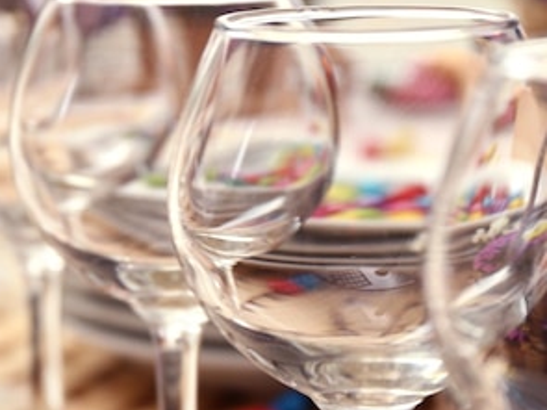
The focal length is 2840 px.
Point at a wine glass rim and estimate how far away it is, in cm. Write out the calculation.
Location: (362, 28)
Opposite edges: (217, 25), (518, 21)
Size in pixels = sqrt((518 - 217)**2 + (25 - 21)**2) = 301 px
Real size ~ 6.8 cm
Distance = focal length * real size / size in pixels = 2840 * 6.8 / 301 = 64.2 cm
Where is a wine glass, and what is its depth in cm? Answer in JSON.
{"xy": [336, 342], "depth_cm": 62.7}
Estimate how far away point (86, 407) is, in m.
0.972
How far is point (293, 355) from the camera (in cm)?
63.5
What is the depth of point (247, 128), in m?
0.659
